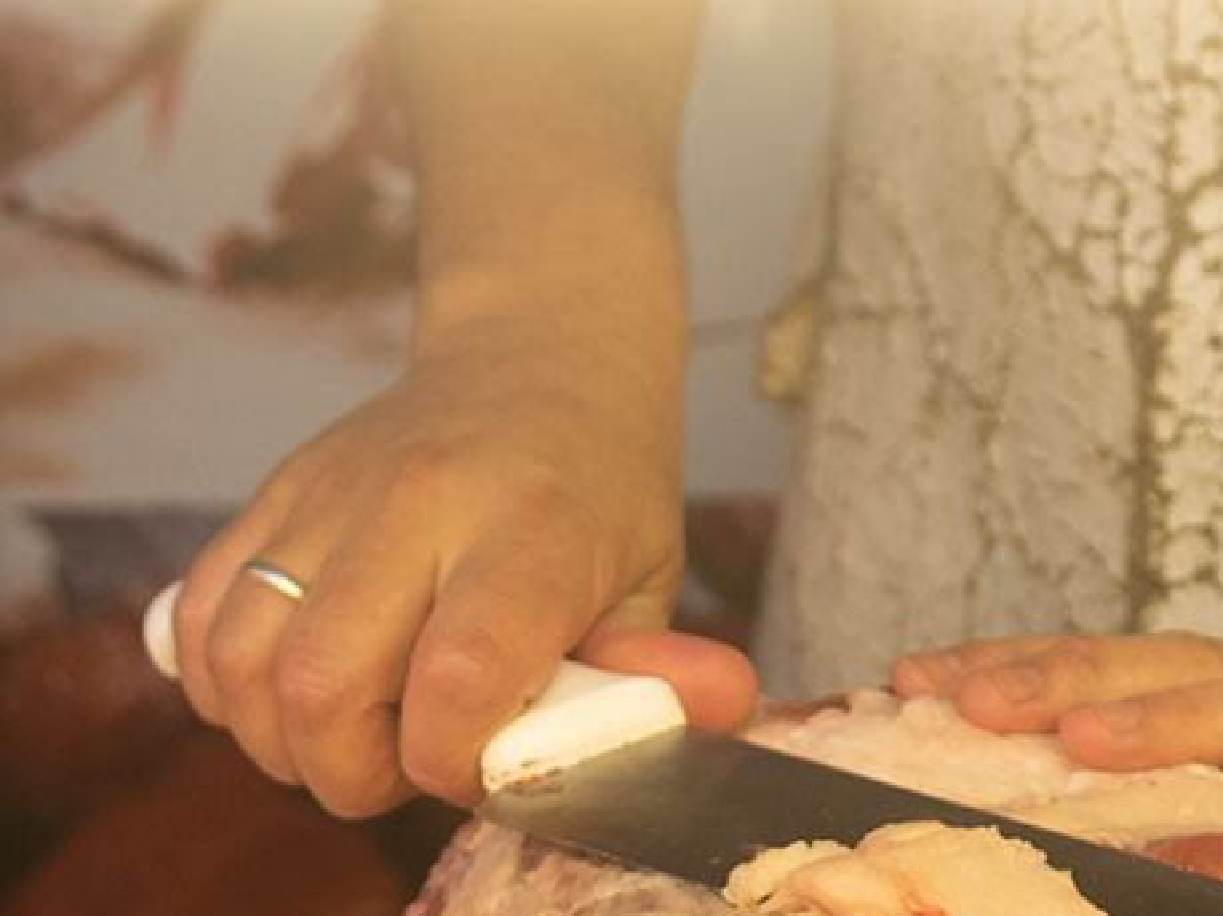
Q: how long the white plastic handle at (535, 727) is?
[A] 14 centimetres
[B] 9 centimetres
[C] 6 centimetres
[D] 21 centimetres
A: A
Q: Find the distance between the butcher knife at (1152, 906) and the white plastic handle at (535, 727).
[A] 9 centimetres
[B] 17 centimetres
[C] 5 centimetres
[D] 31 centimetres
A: B
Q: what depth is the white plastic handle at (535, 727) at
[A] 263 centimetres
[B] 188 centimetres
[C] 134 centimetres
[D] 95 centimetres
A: D
